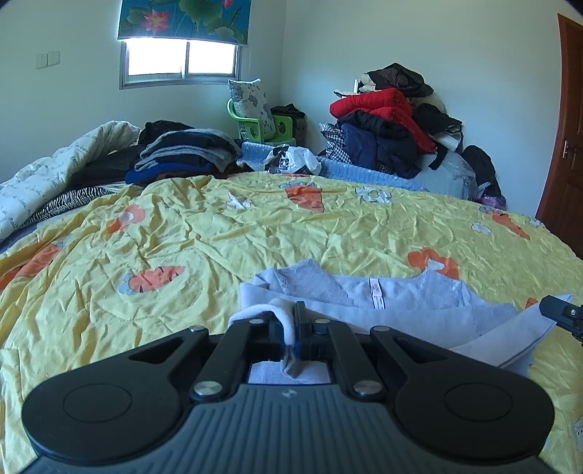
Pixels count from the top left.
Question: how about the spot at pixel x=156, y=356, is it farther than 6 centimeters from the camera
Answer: yes

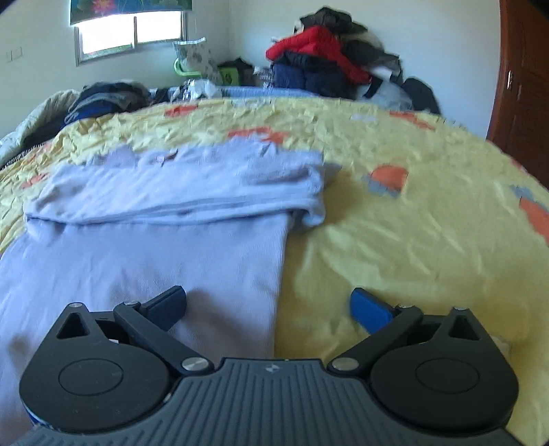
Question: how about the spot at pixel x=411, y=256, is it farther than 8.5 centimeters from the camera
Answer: yes

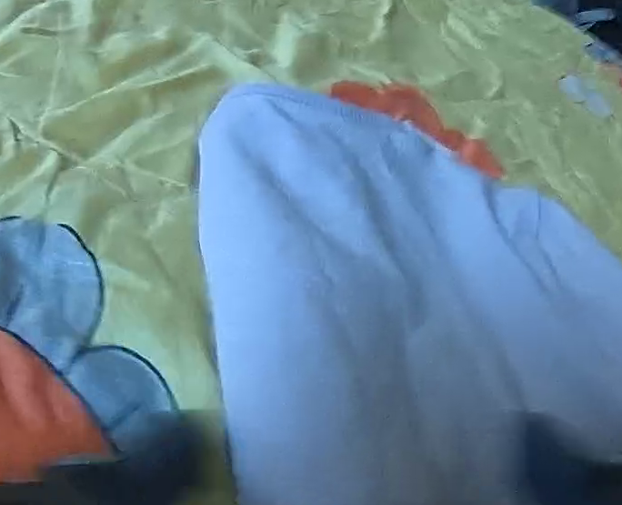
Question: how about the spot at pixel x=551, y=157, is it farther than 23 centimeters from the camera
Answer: yes

